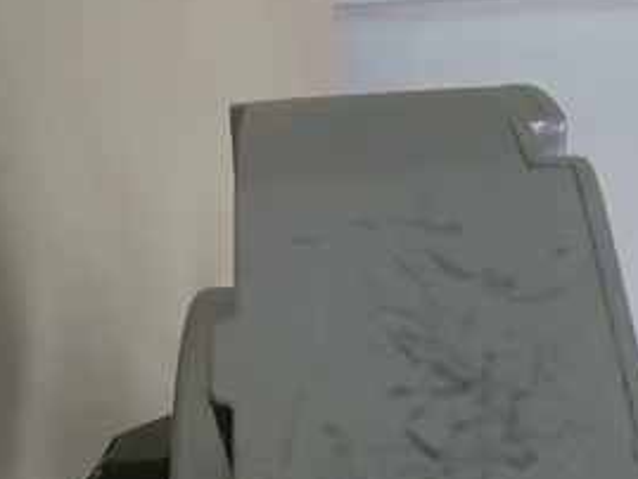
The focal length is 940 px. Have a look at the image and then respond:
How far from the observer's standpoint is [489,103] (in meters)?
0.091

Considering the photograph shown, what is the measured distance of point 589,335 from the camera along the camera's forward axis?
71mm

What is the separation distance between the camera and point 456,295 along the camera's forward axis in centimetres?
7.2

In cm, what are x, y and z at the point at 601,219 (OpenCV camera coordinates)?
(2.3, -0.1, 7.8)

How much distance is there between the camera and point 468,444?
0.214ft

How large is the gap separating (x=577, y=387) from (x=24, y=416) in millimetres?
133

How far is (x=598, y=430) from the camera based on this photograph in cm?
6.7

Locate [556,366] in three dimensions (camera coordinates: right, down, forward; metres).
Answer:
(0.017, 0.009, 0.069)

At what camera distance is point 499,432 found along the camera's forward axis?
66mm

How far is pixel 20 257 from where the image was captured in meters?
0.178

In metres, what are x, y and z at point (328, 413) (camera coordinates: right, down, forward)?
(0.001, 0.013, 0.066)

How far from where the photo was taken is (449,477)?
64 mm

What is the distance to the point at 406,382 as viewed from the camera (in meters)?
0.068
